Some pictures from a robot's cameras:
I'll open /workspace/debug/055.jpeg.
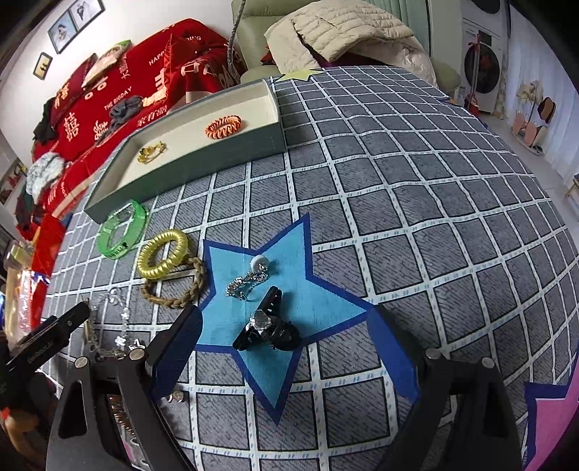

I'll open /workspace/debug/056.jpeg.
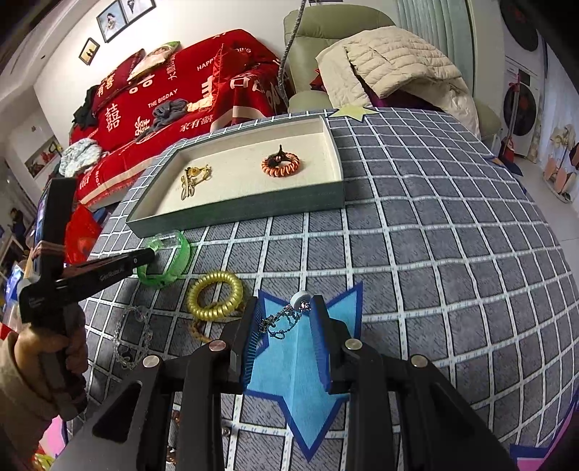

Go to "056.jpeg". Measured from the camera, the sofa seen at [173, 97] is 1.26 meters away.
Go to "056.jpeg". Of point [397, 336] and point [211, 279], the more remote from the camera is point [211, 279].
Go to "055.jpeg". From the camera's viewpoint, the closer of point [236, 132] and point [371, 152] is point [371, 152].
